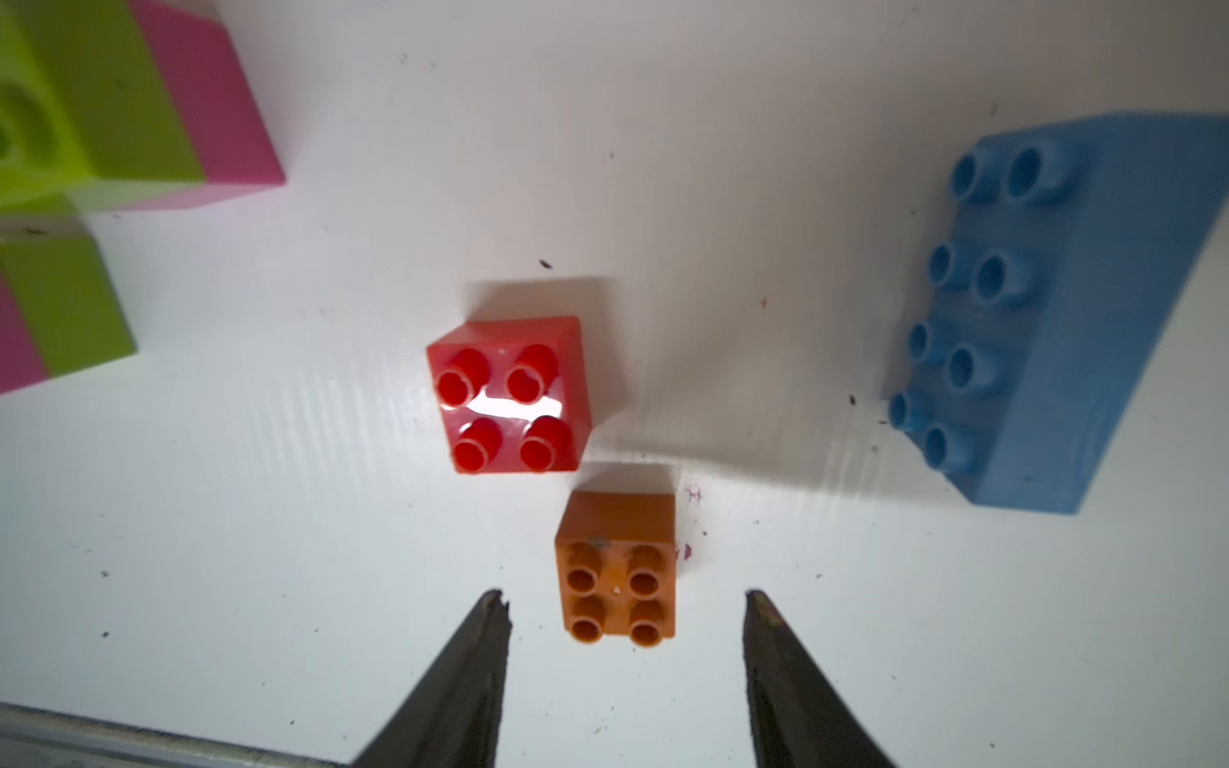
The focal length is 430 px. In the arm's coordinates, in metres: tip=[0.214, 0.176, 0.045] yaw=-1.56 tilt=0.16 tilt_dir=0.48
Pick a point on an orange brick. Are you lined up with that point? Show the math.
Orange brick: at (615, 565)
Going straight down, the gripper lands at: (627, 578)
Gap right in the picture ≈ -0.003 m
Gap up in the picture ≈ 0.001 m
Picture right, in the arm's axes = (cos(yaw), sin(yaw)) = (cos(-1.56), sin(-1.56)) = (0.011, -1.000)
Picture up, in the arm's axes = (-sin(yaw), cos(yaw)) = (1.000, 0.011)
Move = gap right × picture right + gap up × picture up = -0.003 × (0.011, -1.000) + 0.001 × (1.000, 0.011) = (0.001, 0.003) m
Goal = tip + move = (0.214, 0.176) + (0.001, 0.003) = (0.215, 0.179) m
Distance to move = √(0.001² + 0.003²) = 0.003 m
Lined up (within 0.02 m)? 0.003 < 0.02, so yes
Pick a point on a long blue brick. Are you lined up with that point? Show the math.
Long blue brick: at (1057, 312)
Going straight down, the gripper lands at: (627, 578)
Gap right in the picture ≈ 0.073 m
Gap up in the picture ≈ 0.065 m
Picture right, in the arm's axes = (cos(yaw), sin(yaw)) = (cos(-1.56), sin(-1.56)) = (0.011, -1.000)
Picture up, in the arm's axes = (-sin(yaw), cos(yaw)) = (1.000, 0.011)
Move = gap right × picture right + gap up × picture up = 0.073 × (0.011, -1.000) + 0.065 × (1.000, 0.011) = (0.066, -0.072) m
Goal = tip + move = (0.214, 0.176) + (0.066, -0.072) = (0.280, 0.104) m
Distance to move = √(0.066² + (-0.072)²) = 0.098 m
Lined up (within 0.02 m)? 0.098 ≥ 0.02, so no
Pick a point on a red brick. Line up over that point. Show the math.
Red brick: at (513, 392)
Going straight down, the gripper lands at: (627, 578)
Gap right in the picture ≈ -0.026 m
Gap up in the picture ≈ 0.045 m
Picture right, in the arm's axes = (cos(yaw), sin(yaw)) = (cos(-1.56), sin(-1.56)) = (0.011, -1.000)
Picture up, in the arm's axes = (-sin(yaw), cos(yaw)) = (1.000, 0.011)
Move = gap right × picture right + gap up × picture up = -0.026 × (0.011, -1.000) + 0.045 × (1.000, 0.011) = (0.045, 0.026) m
Goal = tip + move = (0.214, 0.176) + (0.045, 0.026) = (0.259, 0.202) m
Distance to move = √(0.045² + 0.026²) = 0.052 m
Lined up before moving (within 0.02 m)? 0.052 ≥ 0.02, so no
